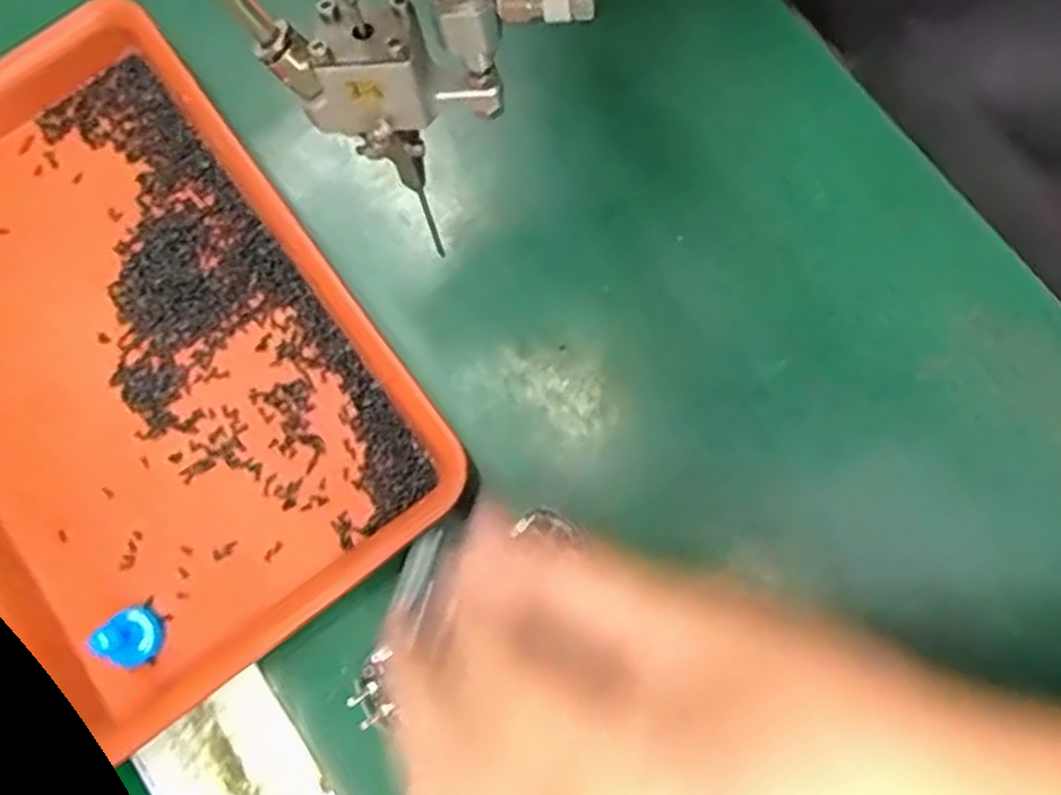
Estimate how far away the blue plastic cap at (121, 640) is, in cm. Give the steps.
Endpoints: (92, 655), (153, 606)
Physical size ~ 2.5 cm
Apparent size = sqrt((153 - 92)**2 + (655 - 606)**2) = 78 px
Focal length ~ 850 px
Depth = focal length * physical size / apparent size = 850 * 2.5 / 78 = 27.2 cm
